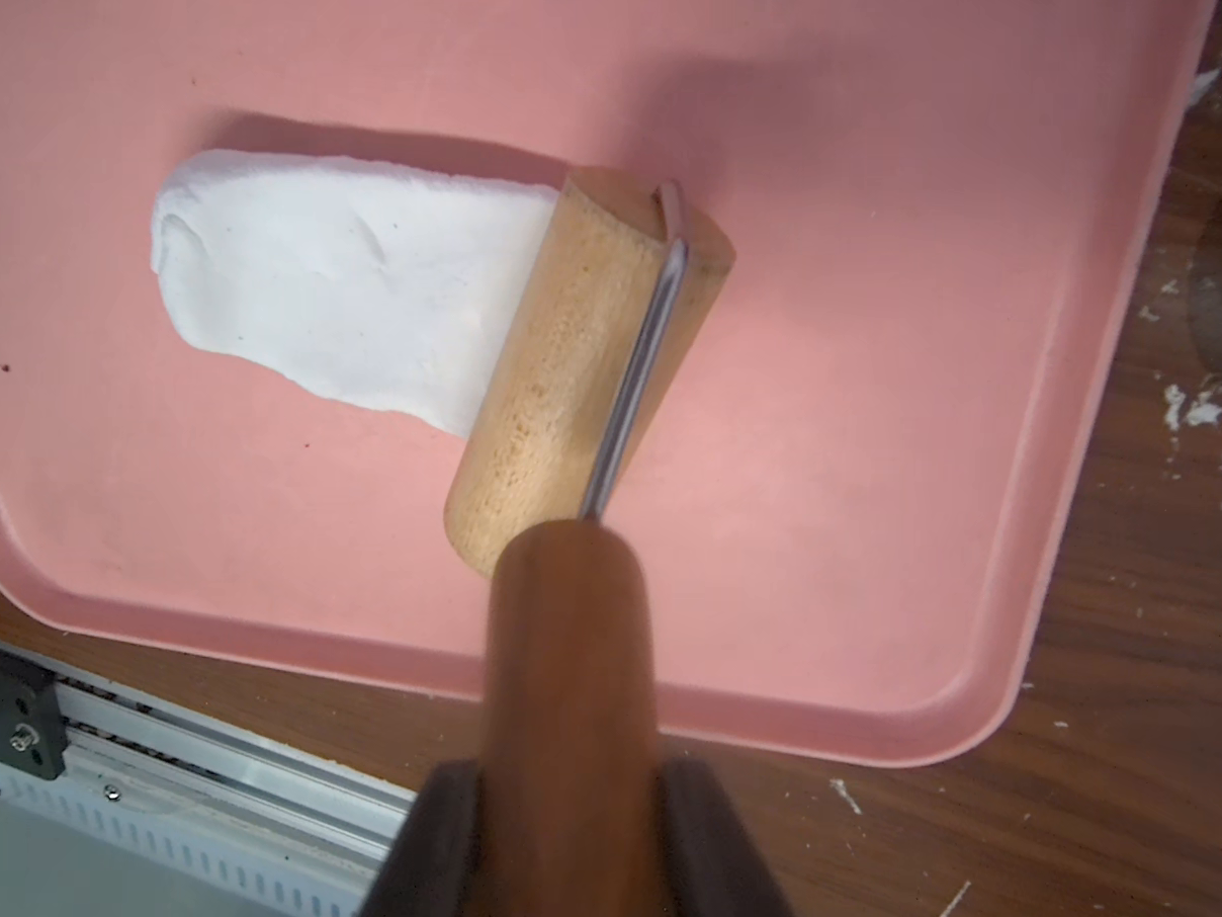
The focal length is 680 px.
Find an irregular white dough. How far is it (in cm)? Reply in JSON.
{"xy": [345, 271], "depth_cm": 17.1}
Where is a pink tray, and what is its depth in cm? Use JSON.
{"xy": [858, 14], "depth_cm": 13.3}
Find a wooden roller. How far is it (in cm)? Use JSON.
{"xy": [602, 254], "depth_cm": 12.2}
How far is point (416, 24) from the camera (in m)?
0.149
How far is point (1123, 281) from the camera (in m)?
0.143
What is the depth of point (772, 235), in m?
0.153
